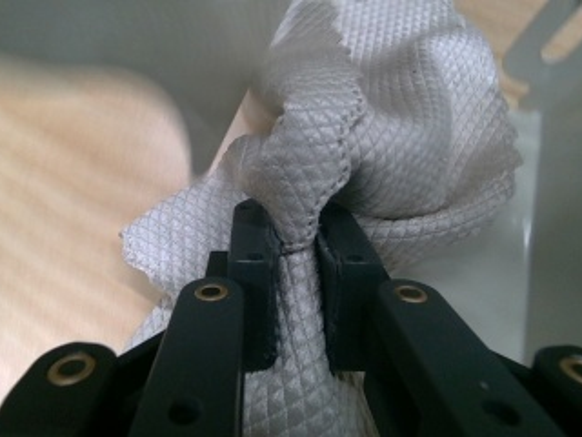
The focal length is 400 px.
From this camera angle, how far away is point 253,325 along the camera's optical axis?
0.243 feet

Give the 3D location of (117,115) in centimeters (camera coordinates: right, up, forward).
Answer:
(-5.8, 3.4, 12.7)

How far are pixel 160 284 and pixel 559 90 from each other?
0.148m

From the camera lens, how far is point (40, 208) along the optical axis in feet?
0.377

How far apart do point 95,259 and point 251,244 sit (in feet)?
0.199

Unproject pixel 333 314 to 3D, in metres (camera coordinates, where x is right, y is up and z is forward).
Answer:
(0.008, -0.018, 0.077)

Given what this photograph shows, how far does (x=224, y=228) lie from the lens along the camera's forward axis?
95 mm

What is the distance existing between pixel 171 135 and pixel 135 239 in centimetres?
4.7

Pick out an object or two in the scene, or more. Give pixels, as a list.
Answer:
- bunched white quilted cloth (401, 101)

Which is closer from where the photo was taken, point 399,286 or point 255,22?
point 399,286

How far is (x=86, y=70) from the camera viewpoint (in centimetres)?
13.2

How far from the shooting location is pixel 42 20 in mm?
137

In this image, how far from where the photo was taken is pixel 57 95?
0.128 metres

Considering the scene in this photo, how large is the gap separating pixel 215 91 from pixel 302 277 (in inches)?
3.13

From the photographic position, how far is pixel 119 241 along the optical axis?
114mm

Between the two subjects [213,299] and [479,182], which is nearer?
[213,299]

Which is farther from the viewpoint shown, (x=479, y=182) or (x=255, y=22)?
(x=255, y=22)

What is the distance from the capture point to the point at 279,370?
78mm
